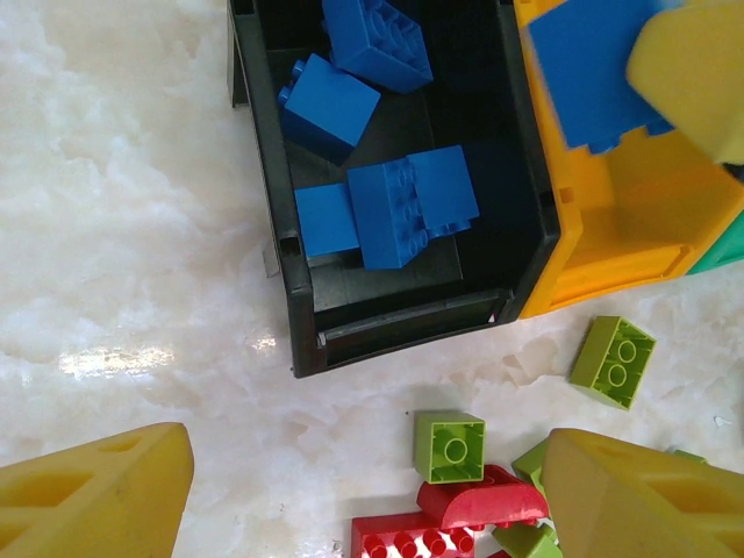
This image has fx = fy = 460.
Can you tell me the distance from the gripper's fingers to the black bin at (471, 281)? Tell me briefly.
Something like 174 millimeters.
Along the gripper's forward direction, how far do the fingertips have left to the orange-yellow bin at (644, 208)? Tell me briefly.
About 202 millimeters, forward only.
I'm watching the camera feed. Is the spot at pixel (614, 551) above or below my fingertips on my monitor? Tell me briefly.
In the picture, the spot at pixel (614, 551) is below the fingertips.
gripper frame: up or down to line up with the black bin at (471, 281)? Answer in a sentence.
The gripper should go down.
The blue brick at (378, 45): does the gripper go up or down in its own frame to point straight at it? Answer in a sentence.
You'd move up.
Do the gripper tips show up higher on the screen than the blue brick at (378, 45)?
No.
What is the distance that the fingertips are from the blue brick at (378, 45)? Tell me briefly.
Roughly 191 millimeters.
